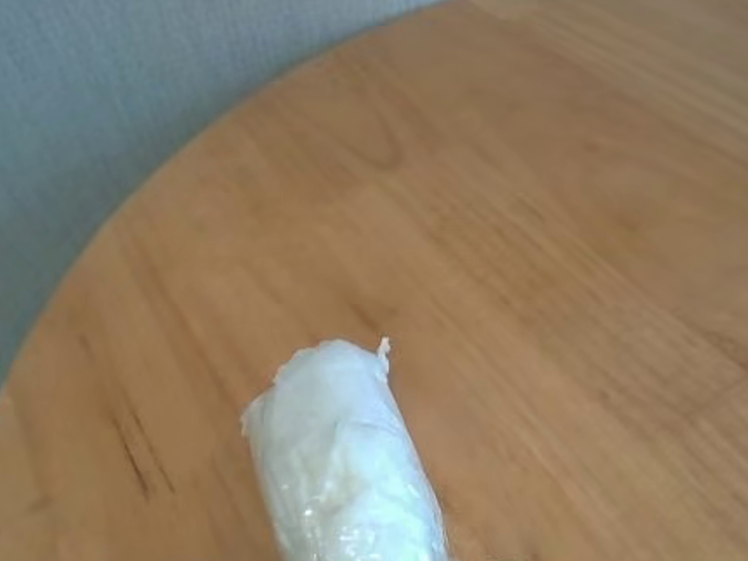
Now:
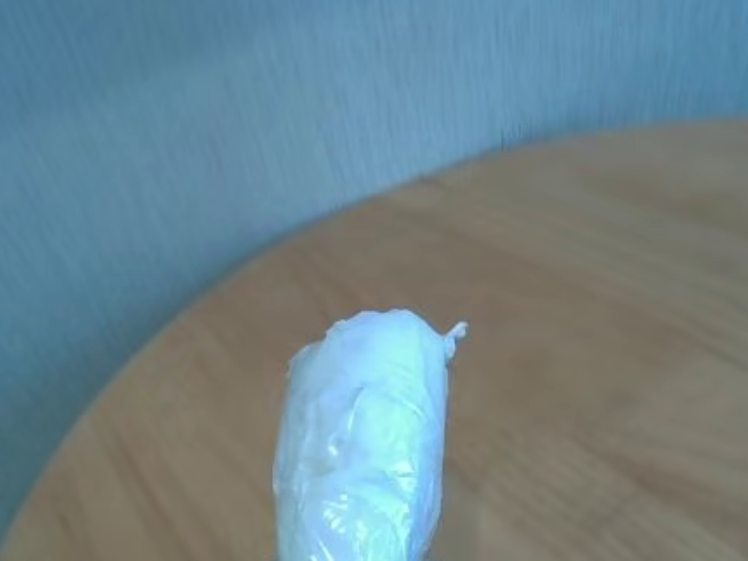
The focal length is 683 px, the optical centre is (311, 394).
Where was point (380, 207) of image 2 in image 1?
[461, 13]
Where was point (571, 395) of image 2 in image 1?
[674, 259]
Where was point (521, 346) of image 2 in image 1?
[619, 196]
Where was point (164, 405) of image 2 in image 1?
[198, 223]
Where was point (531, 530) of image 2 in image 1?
[616, 406]
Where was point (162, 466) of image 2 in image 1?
[195, 291]
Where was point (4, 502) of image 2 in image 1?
[8, 315]
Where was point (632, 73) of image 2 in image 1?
out of view
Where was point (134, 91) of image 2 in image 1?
out of view
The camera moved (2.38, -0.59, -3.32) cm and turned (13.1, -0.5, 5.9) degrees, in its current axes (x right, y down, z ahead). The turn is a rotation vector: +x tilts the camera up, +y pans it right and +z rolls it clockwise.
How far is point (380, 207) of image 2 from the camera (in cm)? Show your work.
Match in image 1: (461, 13)
Lens distortion: small
Corrected for the turn = (461, 13) rotated by (-13.1, 0.5, -5.9) degrees = (424, 185)
Shift in x = 424 - 380 = 44 px
Pixels from centre = 424 - 311 = 113 px
Depth = (focal length * move right - pixels from centre * move ahead) / shift = (683 * 2.38 - 113 * (-3.32)) / 44 = (1625.54 - (-375.16)) / 44 = 2000.7 / 44 = 45.5 cm
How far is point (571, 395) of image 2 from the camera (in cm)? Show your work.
Match in image 1: (674, 259)
Lens distortion: small
Corrected for the turn = (674, 259) rotated by (-13.1, 0.5, -5.9) degrees = (665, 380)
Shift in x = 665 - 571 = 94 px
Pixels from centre = 665 - 311 = 354 px
Depth = (focal length * move right - pixels from centre * move ahead) / shift = (683 * 2.38 - 354 * (-3.32)) / 94 = (1625.54 - (-1175.28)) / 94 = 2800.82 / 94 = 29.8 cm
